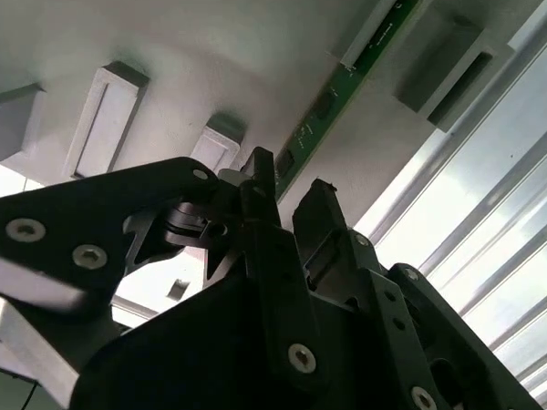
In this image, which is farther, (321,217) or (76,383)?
(321,217)

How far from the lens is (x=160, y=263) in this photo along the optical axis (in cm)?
21.0

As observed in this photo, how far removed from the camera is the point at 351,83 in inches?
5.24

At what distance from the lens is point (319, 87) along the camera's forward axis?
0.508 feet

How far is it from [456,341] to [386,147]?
0.094 meters

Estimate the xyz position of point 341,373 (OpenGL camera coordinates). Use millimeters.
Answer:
(14, -35, -74)

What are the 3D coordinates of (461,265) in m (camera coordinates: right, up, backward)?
(0.109, -0.035, -0.210)

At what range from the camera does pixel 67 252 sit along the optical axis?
6.7 cm

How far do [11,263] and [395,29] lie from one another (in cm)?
12.6

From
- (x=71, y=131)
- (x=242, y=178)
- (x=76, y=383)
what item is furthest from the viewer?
(x=71, y=131)

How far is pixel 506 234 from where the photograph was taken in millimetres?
199

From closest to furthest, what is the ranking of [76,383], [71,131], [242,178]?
[76,383] → [242,178] → [71,131]

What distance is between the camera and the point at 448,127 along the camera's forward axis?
140 millimetres

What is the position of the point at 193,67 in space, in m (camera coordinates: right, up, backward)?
(-0.034, 0.058, -0.151)

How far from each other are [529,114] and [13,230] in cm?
20.1

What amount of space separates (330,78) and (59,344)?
134mm

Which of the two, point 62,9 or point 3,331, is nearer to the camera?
point 3,331

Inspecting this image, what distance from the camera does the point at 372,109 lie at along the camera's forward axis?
16.0 cm

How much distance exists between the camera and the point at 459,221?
19.6 centimetres

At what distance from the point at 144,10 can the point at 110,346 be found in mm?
131

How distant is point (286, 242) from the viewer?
0.316 ft

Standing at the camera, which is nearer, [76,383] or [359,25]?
[76,383]

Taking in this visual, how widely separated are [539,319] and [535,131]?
0.128 meters
